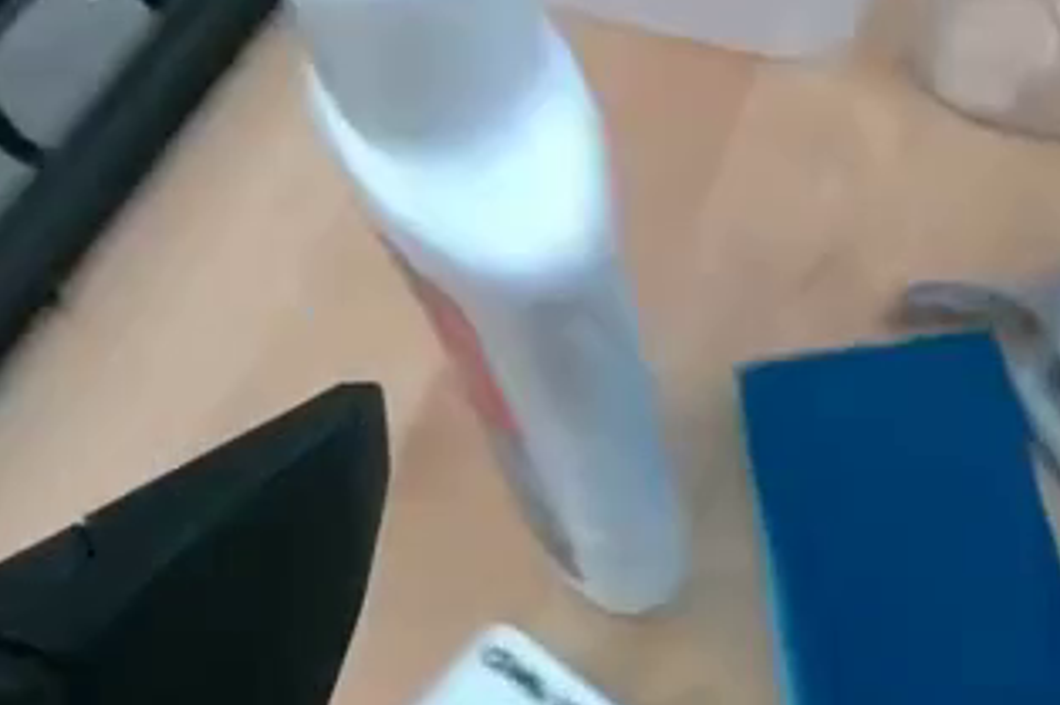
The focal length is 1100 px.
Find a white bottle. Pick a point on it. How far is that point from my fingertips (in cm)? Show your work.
Where the fingertips would meet: at (748, 413), depth: about 11.0 cm
White bottle: at (447, 82), depth: about 11.4 cm
Forward = object depth - fingertip depth = 11.4 - 11.0 = 0.4 cm
Right of the fingertips: about -3.1 cm
Down from the fingertips: about -3.4 cm
Straight-line distance = sqrt(forward^2 + right^2 + down^2) = sqrt(0.4^2 + (-3.1)^2 + (-3.4)^2) = 4.6 cm
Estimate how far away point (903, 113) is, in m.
0.32
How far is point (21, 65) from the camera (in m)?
1.49
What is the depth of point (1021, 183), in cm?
30.1
